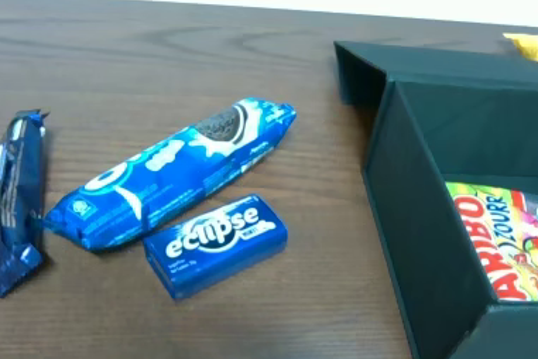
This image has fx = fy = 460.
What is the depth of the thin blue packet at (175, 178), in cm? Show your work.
Actual size ≈ 4.2 cm
Edges: (156, 144), (190, 205)
Size in pixels = √((190 − 156)² + (205 − 144)²) = 70 px
Distance = focal length × actual size ÷ size in pixels = 460 × 4.2 ÷ 70 = 27.6 cm
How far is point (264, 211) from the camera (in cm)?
28.4
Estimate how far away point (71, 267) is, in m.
0.27
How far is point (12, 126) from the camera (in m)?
0.30
